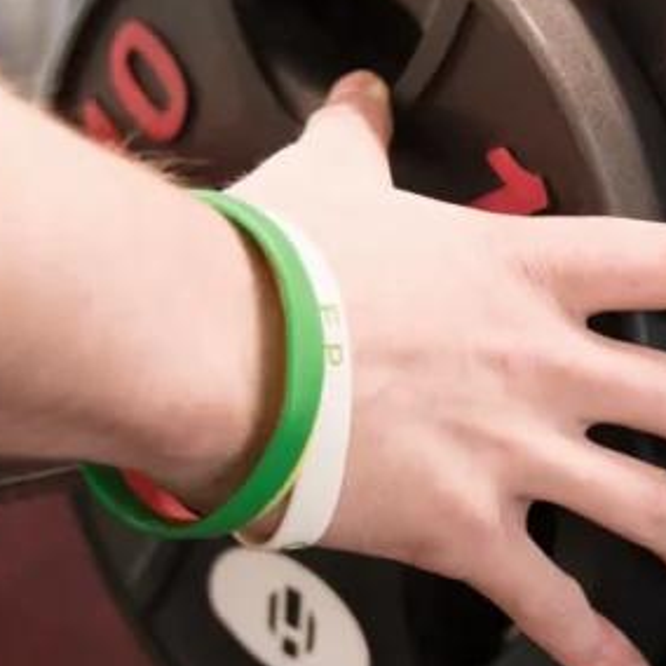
- The green silicone bracelet less wide than 0.09 m?
a) Yes
b) No
- a
- Which is at a greater distance from the camera, the green silicone bracelet or the black weight plate at (465, 130)?
a) the green silicone bracelet
b) the black weight plate
- b
- Please tell me how long the white silicone wristband is.
a) 0.066 m
b) 0.094 m
- a
- How far into the scene is the white silicone wristband, counting from the camera?
a) 0.370 m
b) 1.214 m
c) 0.550 m
d) 0.817 m
- c
- The black weight plate at (465, 130) to the white silicone wristband at (327, 418), how far?
a) 0.044 m
b) 0.111 m
c) 0.070 m
d) 0.177 m
- b
